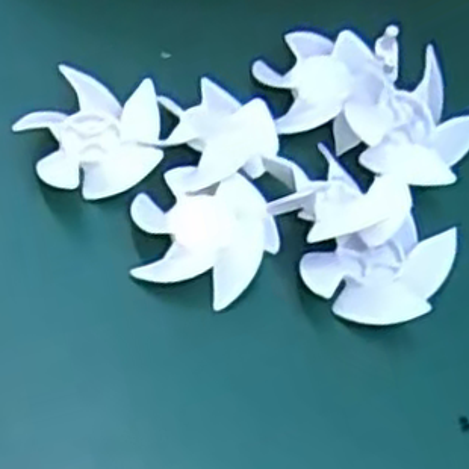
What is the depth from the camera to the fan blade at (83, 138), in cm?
29.4
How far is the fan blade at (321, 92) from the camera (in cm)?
29.7
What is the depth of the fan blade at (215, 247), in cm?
28.0
